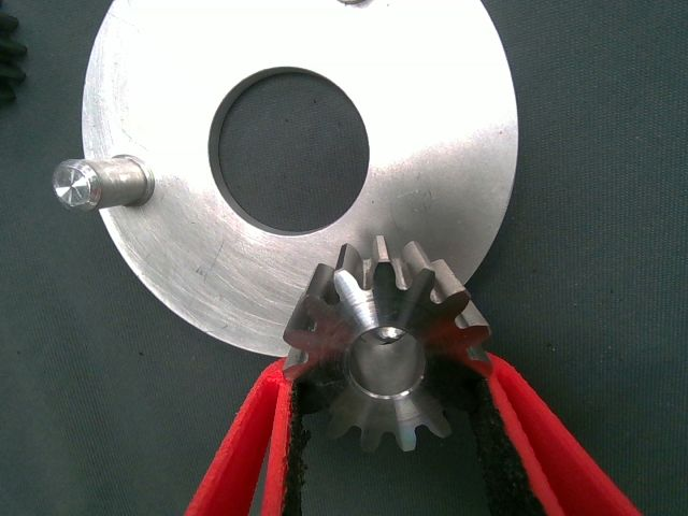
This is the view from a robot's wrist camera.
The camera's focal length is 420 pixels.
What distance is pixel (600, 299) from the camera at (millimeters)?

129 mm

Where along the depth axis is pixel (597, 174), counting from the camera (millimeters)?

120 mm

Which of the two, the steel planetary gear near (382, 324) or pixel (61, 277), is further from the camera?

pixel (61, 277)

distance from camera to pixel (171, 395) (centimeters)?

15.4 cm

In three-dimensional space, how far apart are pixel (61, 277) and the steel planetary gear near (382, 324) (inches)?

5.1 in

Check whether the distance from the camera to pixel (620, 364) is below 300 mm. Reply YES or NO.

YES

